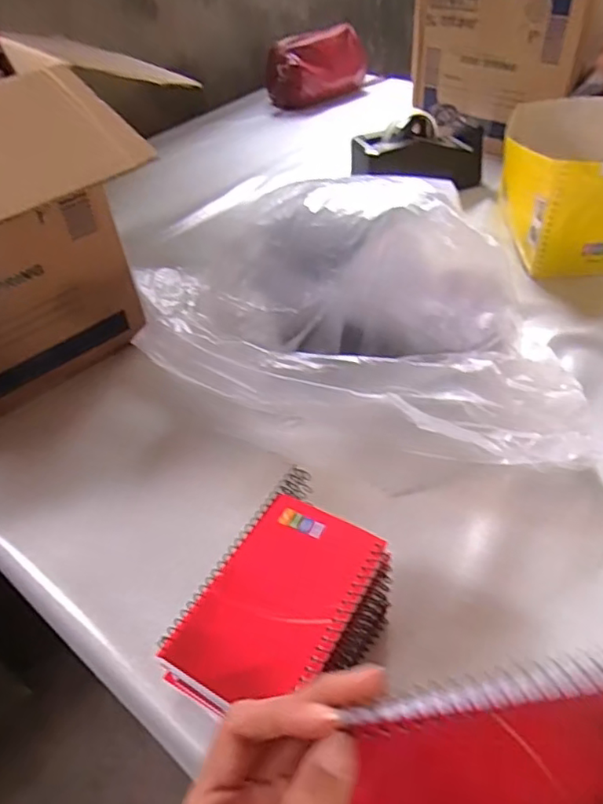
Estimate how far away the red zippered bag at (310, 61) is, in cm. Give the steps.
Endpoints: (265, 80), (366, 55)
Physical size ~ 22.3 cm
Apparent size = sqrt((366 - 265)**2 + (80 - 55)**2) = 104 px
Focal length ~ 570 px
Distance from the camera = focal length * physical size / apparent size = 570 * 22.3 / 104 = 122.2 cm
